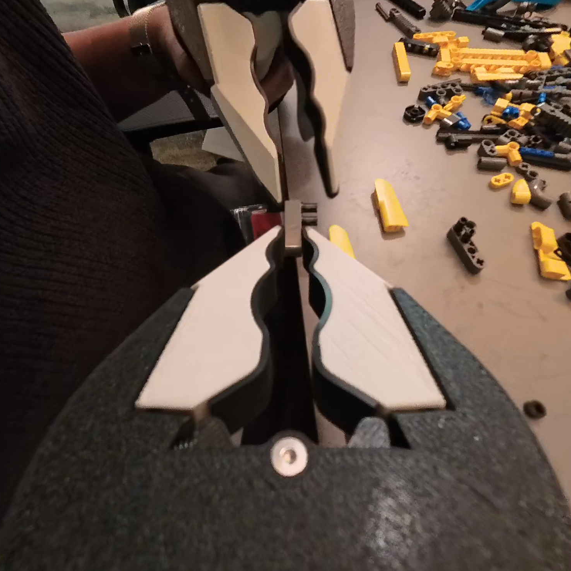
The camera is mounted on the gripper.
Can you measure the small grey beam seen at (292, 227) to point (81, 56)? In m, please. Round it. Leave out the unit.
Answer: 0.26
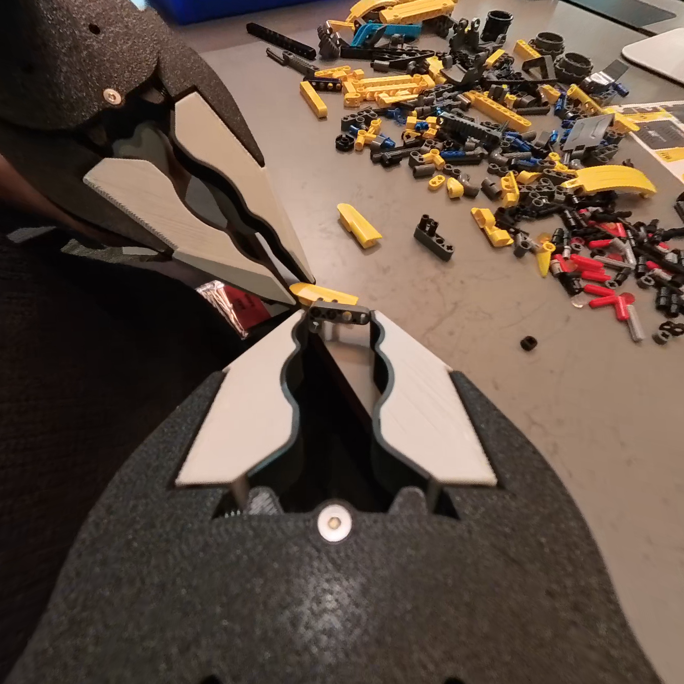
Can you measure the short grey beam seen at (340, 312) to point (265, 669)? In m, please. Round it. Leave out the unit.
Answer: 0.12
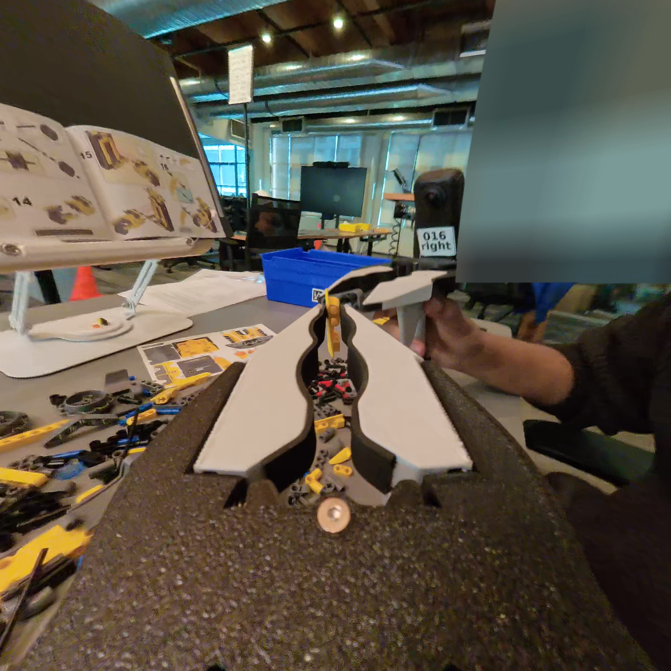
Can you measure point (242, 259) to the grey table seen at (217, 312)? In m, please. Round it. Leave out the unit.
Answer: 1.94
